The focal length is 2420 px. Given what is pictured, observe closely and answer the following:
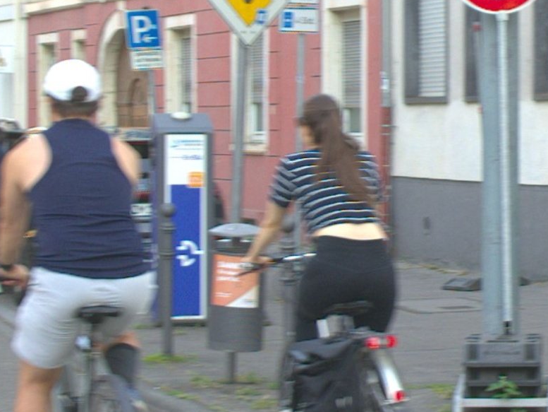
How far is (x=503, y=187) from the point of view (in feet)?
80.3

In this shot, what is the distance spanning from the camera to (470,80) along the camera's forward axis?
2572cm

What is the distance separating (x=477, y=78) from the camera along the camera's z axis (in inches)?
989

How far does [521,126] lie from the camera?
77.9 feet

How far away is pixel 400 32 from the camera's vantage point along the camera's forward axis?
27432 millimetres

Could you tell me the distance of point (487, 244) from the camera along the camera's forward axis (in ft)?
82.2

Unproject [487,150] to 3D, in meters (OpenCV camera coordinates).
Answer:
(2.22, -0.57, 25.01)

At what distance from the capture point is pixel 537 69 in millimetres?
24031

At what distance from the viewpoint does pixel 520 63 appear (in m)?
24.1

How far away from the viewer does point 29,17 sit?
4515 cm
